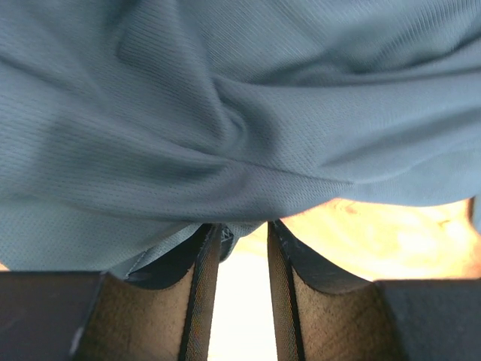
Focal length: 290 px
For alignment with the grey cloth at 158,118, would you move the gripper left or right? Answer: left
